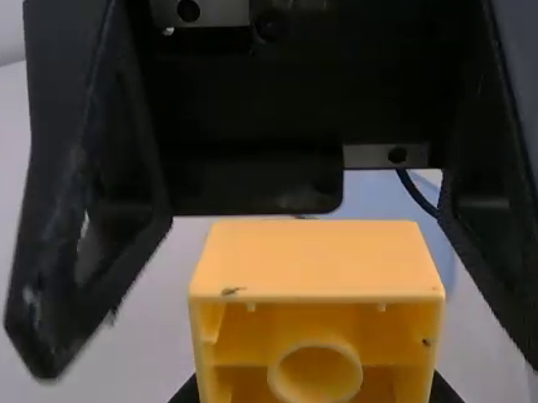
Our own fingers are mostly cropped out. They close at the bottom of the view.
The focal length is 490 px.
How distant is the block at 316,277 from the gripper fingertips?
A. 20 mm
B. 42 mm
B. 42 mm
